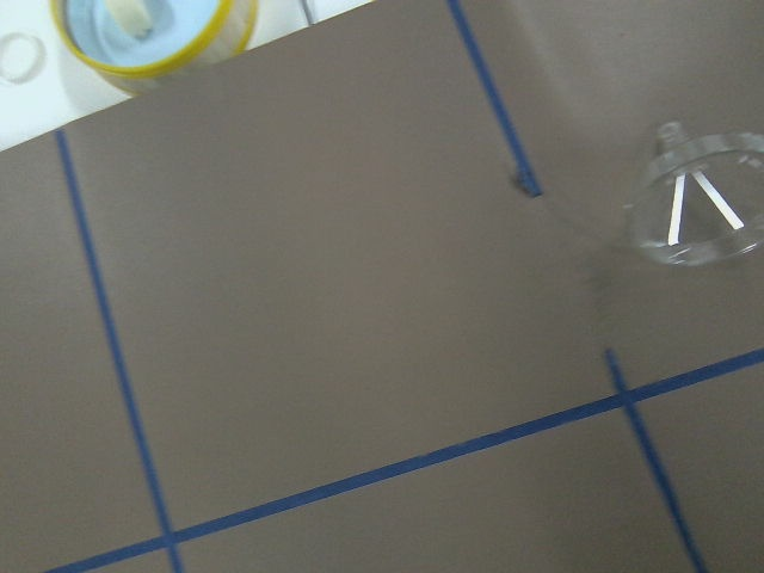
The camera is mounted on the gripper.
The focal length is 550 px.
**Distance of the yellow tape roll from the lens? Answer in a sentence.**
The yellow tape roll sits 51cm from the camera.

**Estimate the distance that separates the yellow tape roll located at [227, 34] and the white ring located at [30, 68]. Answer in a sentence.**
Between the yellow tape roll located at [227, 34] and the white ring located at [30, 68], the distance is 23cm.

